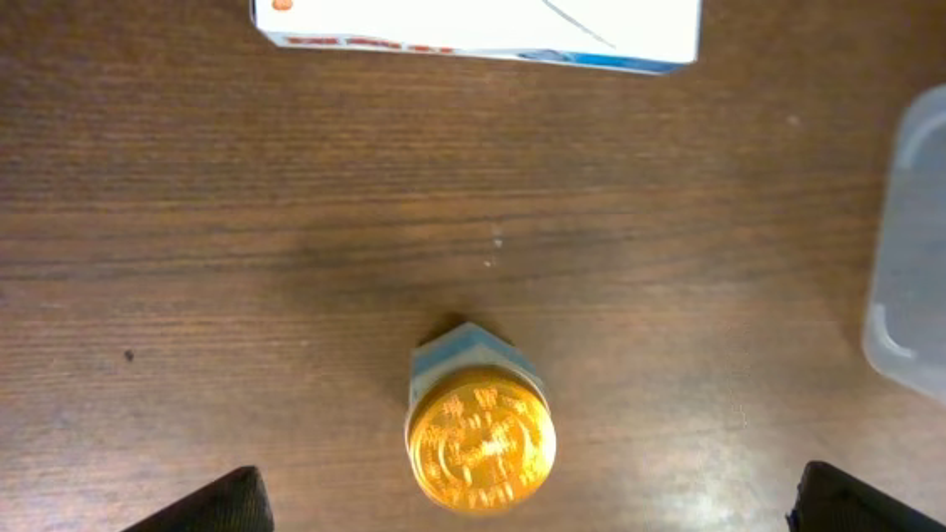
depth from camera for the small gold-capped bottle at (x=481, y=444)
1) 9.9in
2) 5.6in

2)

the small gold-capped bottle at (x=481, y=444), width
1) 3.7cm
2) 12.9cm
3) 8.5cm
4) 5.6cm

1)

